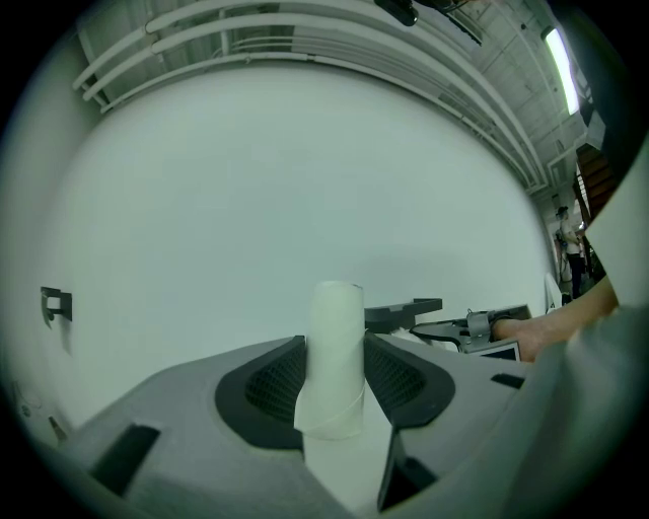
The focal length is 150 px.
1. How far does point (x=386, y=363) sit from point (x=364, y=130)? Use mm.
Roughly 707 mm in a straight line.
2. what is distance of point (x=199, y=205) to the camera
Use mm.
Looks like 295 mm.
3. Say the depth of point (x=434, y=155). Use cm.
Maybe 56.0 cm.
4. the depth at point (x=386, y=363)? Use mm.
Looks like 79 mm.
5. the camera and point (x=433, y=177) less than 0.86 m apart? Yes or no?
yes
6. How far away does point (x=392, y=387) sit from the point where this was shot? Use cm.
It's 7.0 cm away.
